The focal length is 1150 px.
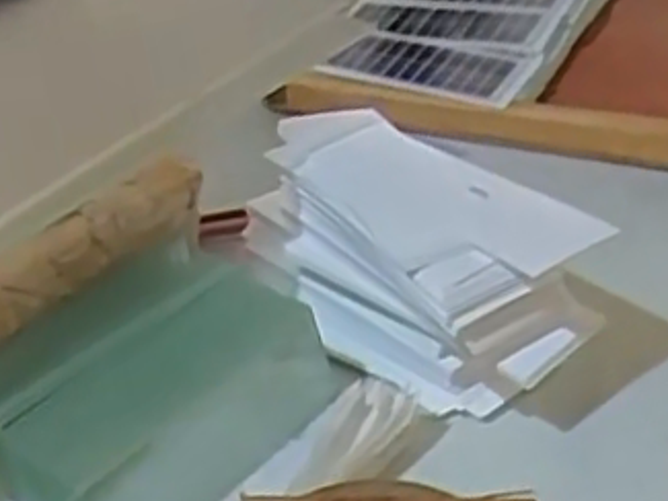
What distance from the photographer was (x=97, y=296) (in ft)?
1.648

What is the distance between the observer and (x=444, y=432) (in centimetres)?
49.1

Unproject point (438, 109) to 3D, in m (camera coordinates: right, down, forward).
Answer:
(0.060, -0.081, 0.680)

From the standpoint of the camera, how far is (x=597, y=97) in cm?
69.7

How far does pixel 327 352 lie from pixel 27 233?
149 millimetres

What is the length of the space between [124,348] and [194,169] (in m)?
0.111

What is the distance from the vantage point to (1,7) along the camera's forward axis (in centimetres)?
62.0

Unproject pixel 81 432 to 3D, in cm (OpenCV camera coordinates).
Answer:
(-9.9, 7.1, 44.2)

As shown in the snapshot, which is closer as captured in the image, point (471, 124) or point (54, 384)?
point (54, 384)

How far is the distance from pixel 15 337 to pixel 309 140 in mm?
176

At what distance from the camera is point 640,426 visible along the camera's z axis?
1.600 ft

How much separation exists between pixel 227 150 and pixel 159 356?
124 millimetres

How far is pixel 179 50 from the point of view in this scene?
2.676 feet

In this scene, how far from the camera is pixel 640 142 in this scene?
2.171 feet

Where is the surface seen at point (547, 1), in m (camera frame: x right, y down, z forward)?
(0.131, -0.155, 0.740)

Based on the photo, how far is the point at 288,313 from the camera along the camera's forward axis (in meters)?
0.508

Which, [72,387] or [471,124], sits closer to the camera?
[72,387]

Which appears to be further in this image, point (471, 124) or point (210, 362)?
point (471, 124)

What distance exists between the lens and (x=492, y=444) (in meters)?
0.486

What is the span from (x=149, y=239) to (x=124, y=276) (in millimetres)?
25

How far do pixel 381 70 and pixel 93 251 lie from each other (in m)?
0.272
